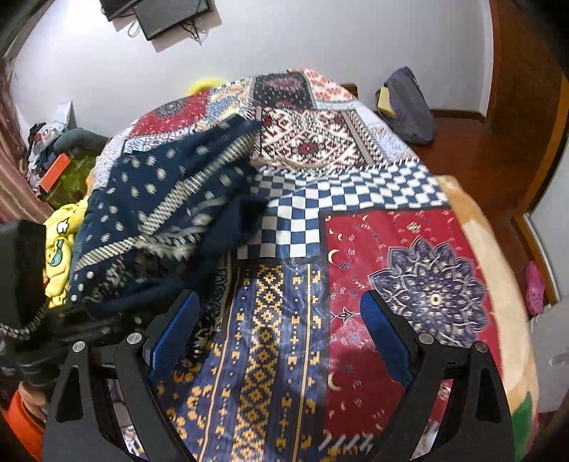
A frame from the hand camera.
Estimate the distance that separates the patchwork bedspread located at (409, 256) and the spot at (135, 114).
roughly 155.3 centimetres
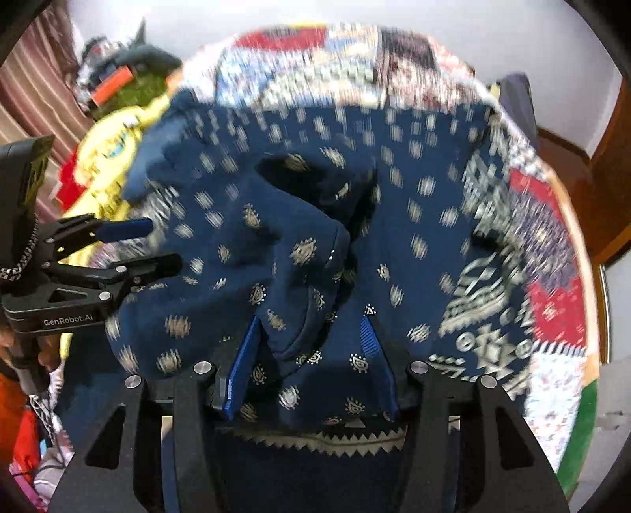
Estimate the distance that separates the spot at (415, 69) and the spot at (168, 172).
roughly 48.3 centimetres
